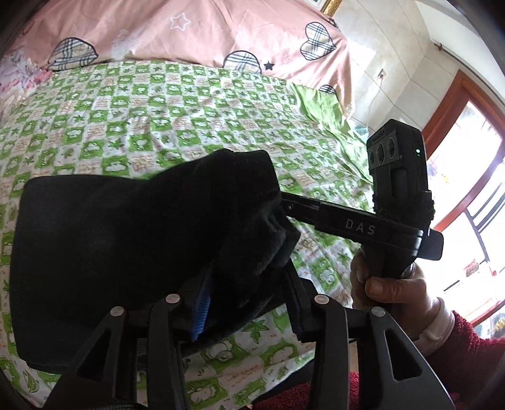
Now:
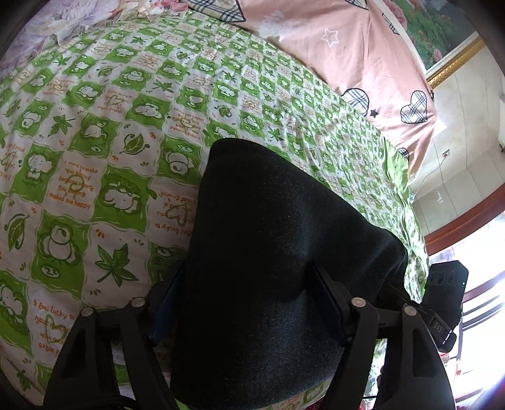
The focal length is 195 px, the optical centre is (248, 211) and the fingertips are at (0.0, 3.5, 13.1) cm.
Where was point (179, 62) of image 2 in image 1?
[40, 132]
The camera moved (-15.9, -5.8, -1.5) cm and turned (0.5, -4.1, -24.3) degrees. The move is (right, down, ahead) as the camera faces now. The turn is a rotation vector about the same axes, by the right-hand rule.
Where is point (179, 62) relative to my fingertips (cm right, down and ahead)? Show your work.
In image 1: (40, 132)
Lens distortion: too large to triangulate
Estimated depth ≈ 19.7 cm
Right of the camera ≈ -9.5 cm
Down from the camera ≈ -20.5 cm
From the fingertips = (right, down, depth) - fingertips = (-9.5, -20.5, 19.7) - (0.0, 3.5, 13.1) = (-9.5, -24.0, 6.6) cm
Is that point where the fingertips would close? no
